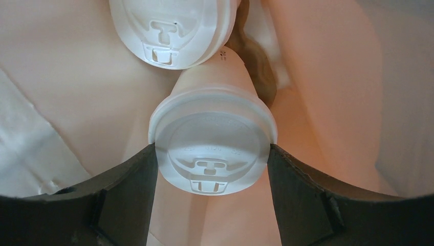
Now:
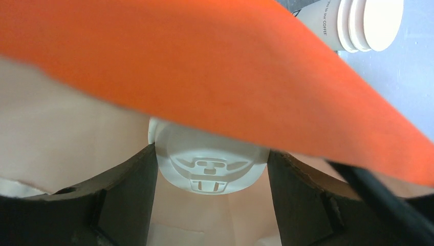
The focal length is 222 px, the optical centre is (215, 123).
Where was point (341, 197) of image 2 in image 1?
on the gripper
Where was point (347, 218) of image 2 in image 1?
on the gripper
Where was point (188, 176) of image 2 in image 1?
moved
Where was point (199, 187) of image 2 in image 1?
moved
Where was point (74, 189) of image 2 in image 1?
on the gripper
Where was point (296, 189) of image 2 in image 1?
on the gripper
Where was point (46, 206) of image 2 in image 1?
on the gripper
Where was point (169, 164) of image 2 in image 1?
moved
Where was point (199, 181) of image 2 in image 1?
moved
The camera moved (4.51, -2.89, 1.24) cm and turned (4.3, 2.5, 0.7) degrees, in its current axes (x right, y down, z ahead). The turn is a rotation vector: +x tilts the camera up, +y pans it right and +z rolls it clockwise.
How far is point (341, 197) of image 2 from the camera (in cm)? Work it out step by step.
In image 1: it moves with the camera, so can't triangulate
Depth: about 6.3 cm
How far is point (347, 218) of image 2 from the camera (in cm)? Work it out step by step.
In image 1: it moves with the camera, so can't triangulate
Depth: about 5.8 cm
